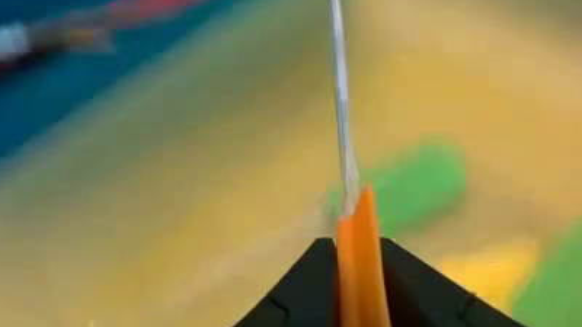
Input: Give me the direct distance from the spot at <411, 90> to the spot at <515, 162>. Give it in cm. Number only.
Output: 7
Input: Where along the depth axis is the spot at <515, 162>, counting from the camera (cm)? Number only.
Output: 22
Input: Is the spot at <572, 295> nearer to the point the photo was taken from than the spot at <488, 317>?
Output: no
Input: depth from camera for the spot at <227, 239>
Give it in cm. Number only.
Output: 23
Input: Now determine: the spot at <349, 326> or the spot at <411, 90>, which is farther from the camera?
Output: spot at <411, 90>
Input: What's the distance to the spot at <150, 241> from the camera position (cm)? Number only.
Output: 23
